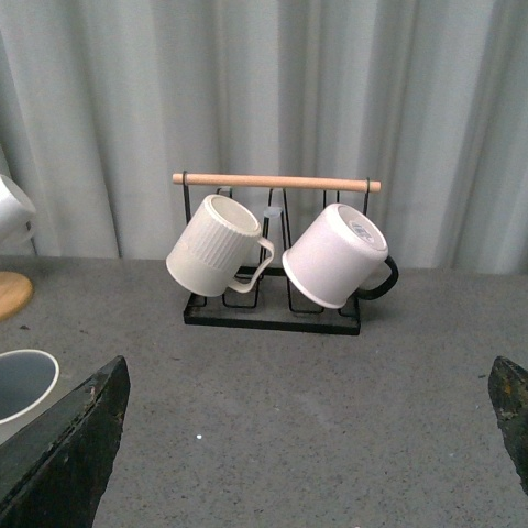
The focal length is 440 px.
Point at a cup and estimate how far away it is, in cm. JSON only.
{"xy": [216, 242], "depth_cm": 48.4}
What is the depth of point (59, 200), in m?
0.663
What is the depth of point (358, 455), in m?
0.401
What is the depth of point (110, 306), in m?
0.602
